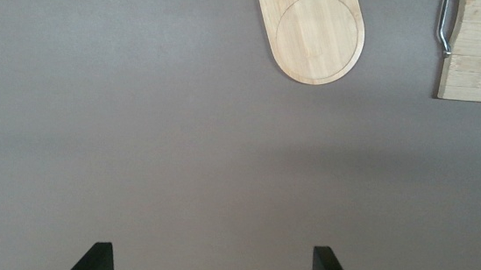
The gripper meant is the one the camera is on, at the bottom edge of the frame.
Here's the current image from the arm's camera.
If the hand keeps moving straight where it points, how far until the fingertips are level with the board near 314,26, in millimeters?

345mm

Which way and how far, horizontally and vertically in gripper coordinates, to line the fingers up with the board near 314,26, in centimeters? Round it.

13cm to the right, then 19cm up

